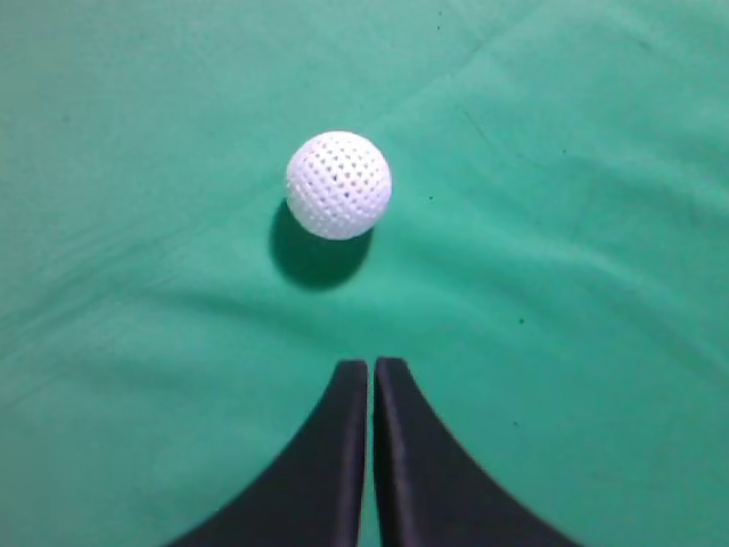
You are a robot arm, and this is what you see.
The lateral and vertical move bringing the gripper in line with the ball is 0.5 inches left and 1.0 inches up.
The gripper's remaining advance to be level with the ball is 3.6 inches.
